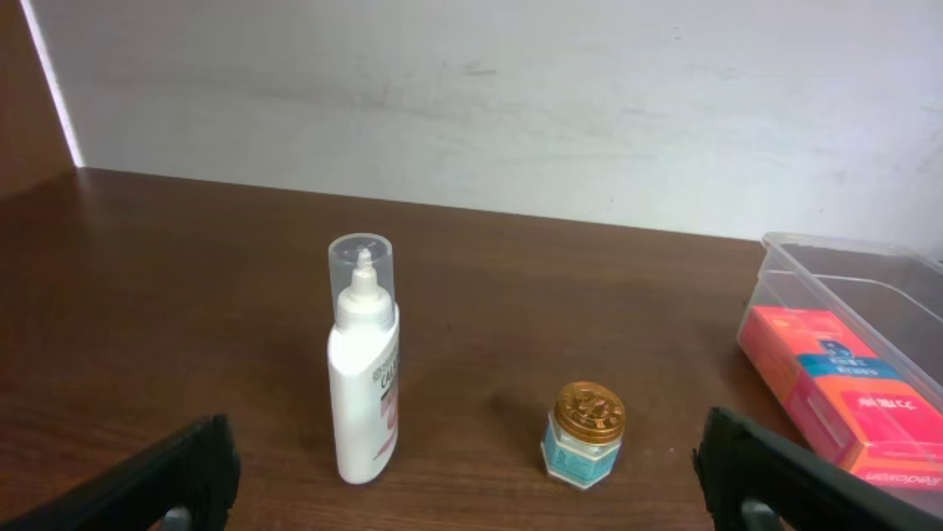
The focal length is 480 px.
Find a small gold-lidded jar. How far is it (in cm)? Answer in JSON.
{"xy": [581, 443], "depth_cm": 26.3}
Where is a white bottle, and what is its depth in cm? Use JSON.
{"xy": [364, 332], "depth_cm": 22.6}
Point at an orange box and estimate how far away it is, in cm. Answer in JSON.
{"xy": [865, 419], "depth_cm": 28.9}
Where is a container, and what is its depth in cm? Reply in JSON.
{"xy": [843, 396], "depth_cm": 30.5}
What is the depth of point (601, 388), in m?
0.281
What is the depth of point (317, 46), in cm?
55.5
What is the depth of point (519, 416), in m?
0.327
